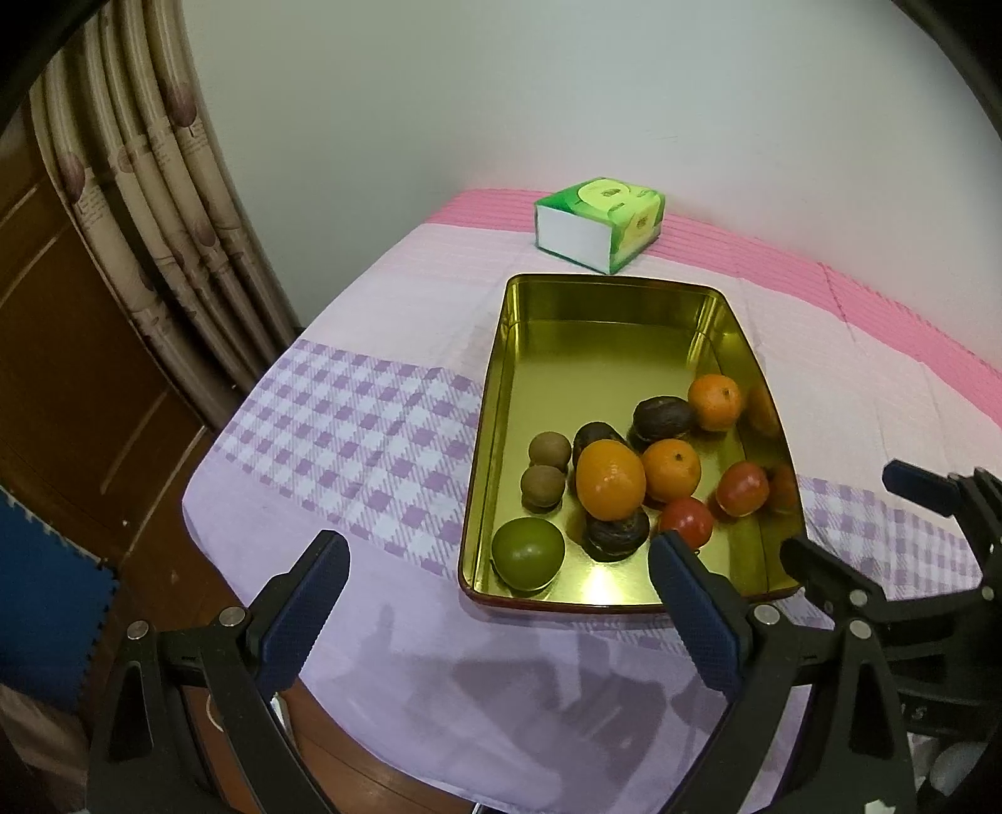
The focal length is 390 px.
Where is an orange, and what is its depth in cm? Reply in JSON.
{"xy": [610, 481], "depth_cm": 17.1}
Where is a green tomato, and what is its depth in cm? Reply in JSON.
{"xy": [526, 546], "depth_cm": 17.5}
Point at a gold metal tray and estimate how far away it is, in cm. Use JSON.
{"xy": [582, 345], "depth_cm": 29.4}
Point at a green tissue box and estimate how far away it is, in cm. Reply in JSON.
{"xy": [596, 224], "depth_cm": 32.2}
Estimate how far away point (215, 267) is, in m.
0.716
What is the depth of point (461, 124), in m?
0.452
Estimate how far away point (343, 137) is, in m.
0.514
